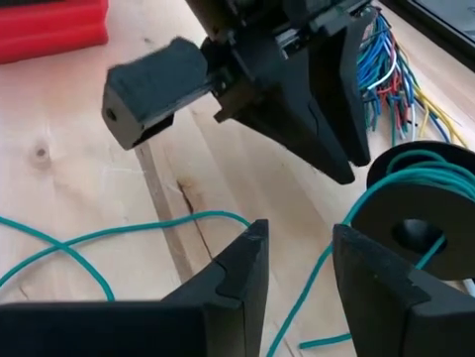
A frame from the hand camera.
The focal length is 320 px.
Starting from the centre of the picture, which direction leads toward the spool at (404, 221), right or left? Right
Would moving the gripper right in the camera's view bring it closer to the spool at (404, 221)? Yes
